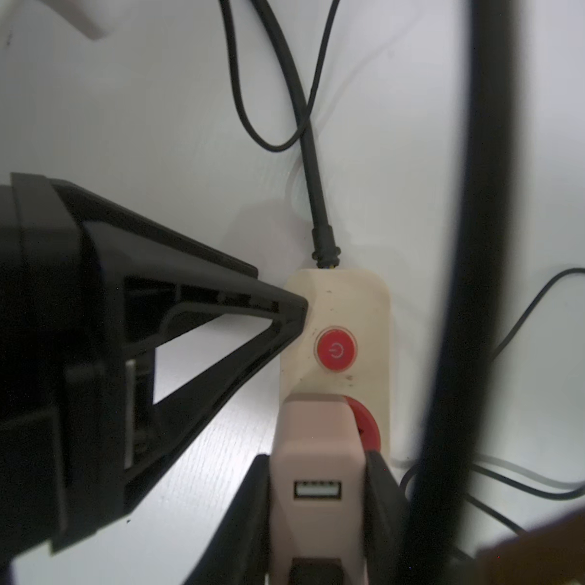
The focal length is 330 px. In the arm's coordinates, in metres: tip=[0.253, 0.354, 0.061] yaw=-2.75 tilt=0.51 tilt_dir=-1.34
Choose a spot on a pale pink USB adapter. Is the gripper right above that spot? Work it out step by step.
Pale pink USB adapter: at (316, 459)
Where the gripper would land: (304, 408)
Offset right in the picture ≈ -0.002 m
Offset up in the picture ≈ 0.011 m (as if seen from straight overhead; perspective puts the point's pixel below the landing spot)
Picture right, in the arm's axes = (cos(yaw), sin(yaw)) = (cos(-2.75), sin(-2.75)) = (-0.924, -0.382)
Picture up, in the arm's axes = (-sin(yaw), cos(yaw)) = (0.382, -0.924)
Move = offset right × picture right + offset up × picture up = -0.002 × (-0.924, -0.382) + 0.011 × (0.382, -0.924) = (0.006, -0.009) m
Goal = tip + move = (0.253, 0.354) + (0.006, -0.009) = (0.259, 0.345) m
Distance to move = √(0.006² + (-0.009)²) = 0.011 m
Lined up (within 0.02 m)? 0.011 < 0.02, so yes
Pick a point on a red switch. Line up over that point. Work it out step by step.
Red switch: at (335, 348)
Where the gripper would land: (304, 408)
Offset right in the picture ≈ 0.011 m
Offset up in the picture ≈ 0.028 m
Picture right, in the arm's axes = (cos(yaw), sin(yaw)) = (cos(-2.75), sin(-2.75)) = (-0.924, -0.382)
Picture up, in the arm's axes = (-sin(yaw), cos(yaw)) = (0.382, -0.924)
Move = offset right × picture right + offset up × picture up = 0.011 × (-0.924, -0.382) + 0.028 × (0.382, -0.924) = (0.001, -0.030) m
Goal = tip + move = (0.253, 0.354) + (0.001, -0.030) = (0.254, 0.324) m
Distance to move = √(0.001² + (-0.030)²) = 0.030 m
Lined up before moving (within 0.02 m)? 0.030 ≥ 0.02, so no
